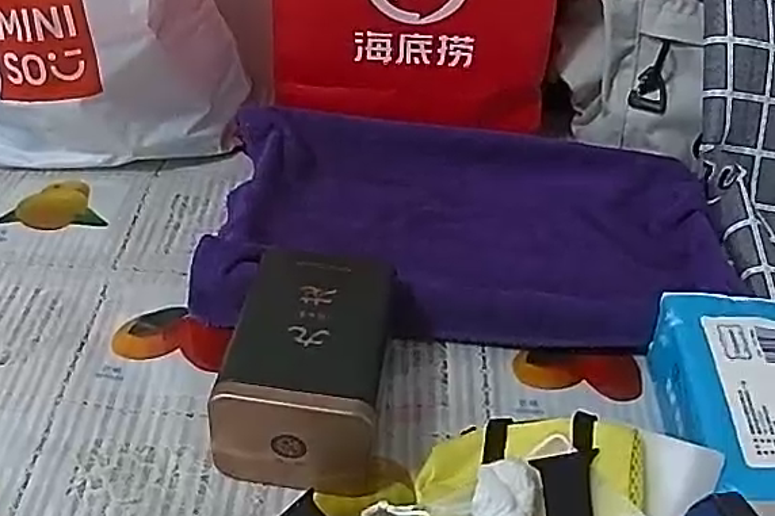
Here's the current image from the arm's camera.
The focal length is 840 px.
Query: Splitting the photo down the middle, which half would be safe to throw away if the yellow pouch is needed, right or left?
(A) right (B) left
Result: B
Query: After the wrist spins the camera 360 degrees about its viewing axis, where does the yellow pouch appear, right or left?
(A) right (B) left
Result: A
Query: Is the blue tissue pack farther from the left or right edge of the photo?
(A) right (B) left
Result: B
